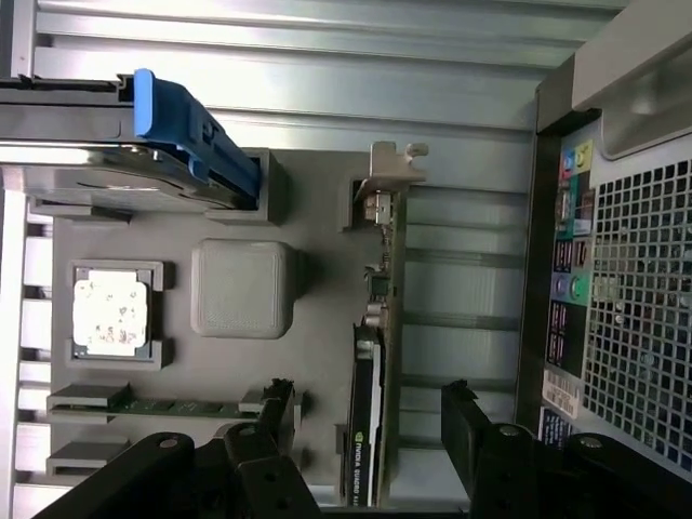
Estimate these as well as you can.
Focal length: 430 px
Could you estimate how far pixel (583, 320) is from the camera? About 21.7 cm
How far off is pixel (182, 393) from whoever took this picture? About 26.6 cm
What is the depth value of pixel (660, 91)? About 18.8 cm
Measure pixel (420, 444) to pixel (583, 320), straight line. About 12.8 cm
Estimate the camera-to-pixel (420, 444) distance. About 27.3 cm
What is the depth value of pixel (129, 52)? About 26.8 cm
